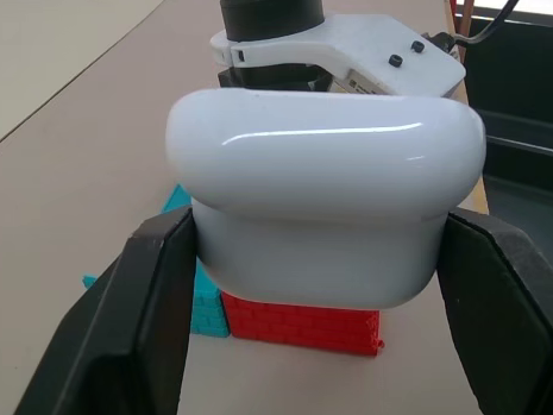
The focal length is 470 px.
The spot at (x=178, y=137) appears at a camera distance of 0.077 m.
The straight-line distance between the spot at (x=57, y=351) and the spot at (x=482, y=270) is 0.066 m.
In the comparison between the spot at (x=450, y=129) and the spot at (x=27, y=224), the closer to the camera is the spot at (x=450, y=129).
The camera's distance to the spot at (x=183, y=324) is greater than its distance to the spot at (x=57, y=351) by 0.027 m.
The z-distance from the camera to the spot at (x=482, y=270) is 0.078 m.
